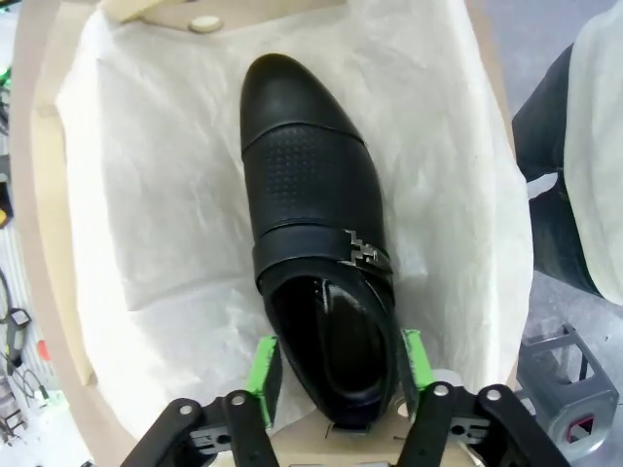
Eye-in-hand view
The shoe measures 0.08 meters across.
